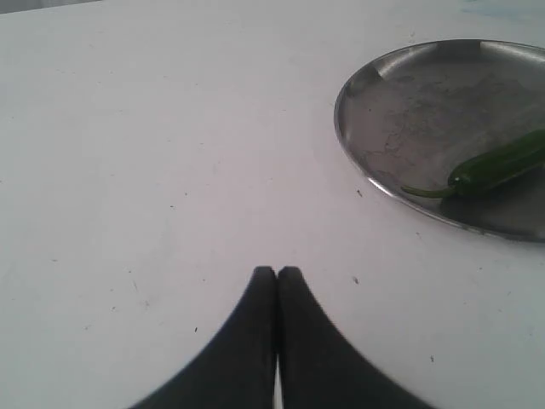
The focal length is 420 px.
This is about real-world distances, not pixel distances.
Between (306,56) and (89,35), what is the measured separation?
0.295 meters

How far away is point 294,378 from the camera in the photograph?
2.66 inches

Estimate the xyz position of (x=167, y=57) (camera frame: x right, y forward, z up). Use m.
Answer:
(-0.120, 0.486, 0.147)

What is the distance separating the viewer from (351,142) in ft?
1.131

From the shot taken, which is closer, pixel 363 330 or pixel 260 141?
pixel 363 330

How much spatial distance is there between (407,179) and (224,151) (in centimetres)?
14.8

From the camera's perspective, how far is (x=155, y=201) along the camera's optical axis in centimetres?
31.4

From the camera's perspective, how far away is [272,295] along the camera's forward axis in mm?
97

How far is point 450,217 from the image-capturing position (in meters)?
0.286

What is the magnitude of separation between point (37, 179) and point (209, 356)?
32.4 centimetres

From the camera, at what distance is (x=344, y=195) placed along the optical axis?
0.304m

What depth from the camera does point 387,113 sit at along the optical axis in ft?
1.217

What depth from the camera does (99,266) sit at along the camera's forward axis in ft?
0.904

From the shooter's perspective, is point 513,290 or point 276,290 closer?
point 276,290

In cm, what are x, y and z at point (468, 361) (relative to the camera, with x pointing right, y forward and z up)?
(10.0, 21.5, -9.0)

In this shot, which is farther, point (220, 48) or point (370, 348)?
point (220, 48)

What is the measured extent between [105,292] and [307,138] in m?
0.195

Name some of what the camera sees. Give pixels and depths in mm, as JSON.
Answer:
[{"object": "round steel plate", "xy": [400, 102], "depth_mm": 380}, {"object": "vegetable", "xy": [497, 166], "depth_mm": 288}]
